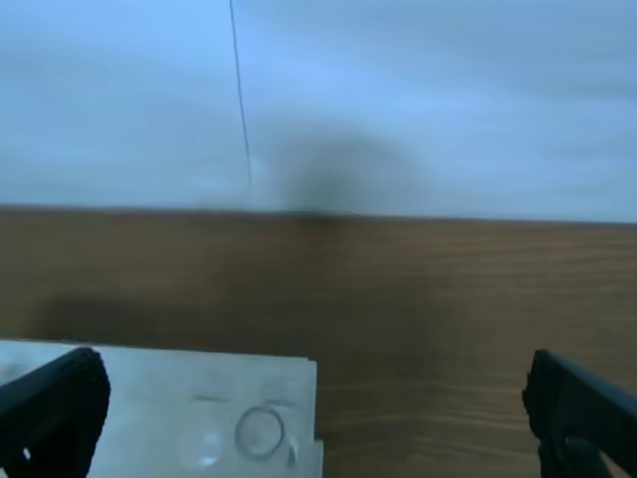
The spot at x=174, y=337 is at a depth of 29.5 centimetres.
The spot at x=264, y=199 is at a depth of 34.9 centimetres.
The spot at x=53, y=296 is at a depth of 30.9 centimetres.
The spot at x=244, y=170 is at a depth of 32.1 centimetres.
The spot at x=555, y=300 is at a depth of 32.6 centimetres.
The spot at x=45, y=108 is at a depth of 27.3 centimetres.
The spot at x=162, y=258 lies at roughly 33.1 centimetres from the camera.
